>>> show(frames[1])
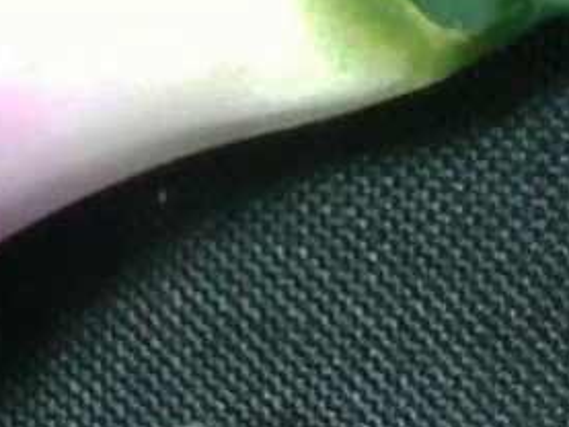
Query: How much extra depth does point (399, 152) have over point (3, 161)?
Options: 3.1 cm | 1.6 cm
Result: 3.1 cm
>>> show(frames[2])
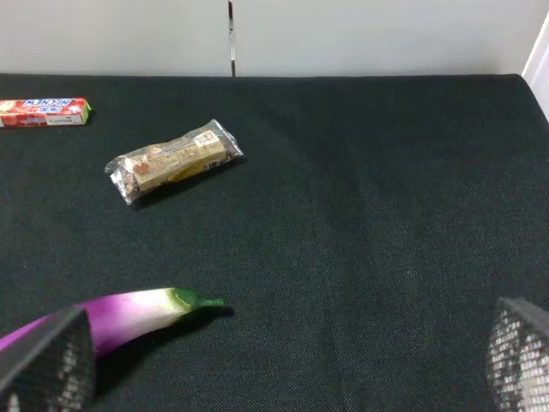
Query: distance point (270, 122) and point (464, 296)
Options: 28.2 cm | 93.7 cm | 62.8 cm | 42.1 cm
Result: 28.2 cm
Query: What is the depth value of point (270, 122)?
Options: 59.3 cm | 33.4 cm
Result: 59.3 cm
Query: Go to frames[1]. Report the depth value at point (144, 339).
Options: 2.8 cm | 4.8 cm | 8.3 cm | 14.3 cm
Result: 14.3 cm
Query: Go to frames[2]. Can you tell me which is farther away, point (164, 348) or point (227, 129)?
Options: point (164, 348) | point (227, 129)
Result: point (227, 129)
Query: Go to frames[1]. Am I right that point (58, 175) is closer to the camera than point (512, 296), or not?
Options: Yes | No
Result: Yes
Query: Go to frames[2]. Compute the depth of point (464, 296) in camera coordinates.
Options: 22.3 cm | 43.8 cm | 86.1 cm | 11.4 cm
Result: 43.8 cm
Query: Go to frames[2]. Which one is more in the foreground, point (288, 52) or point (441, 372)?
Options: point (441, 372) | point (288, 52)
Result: point (441, 372)
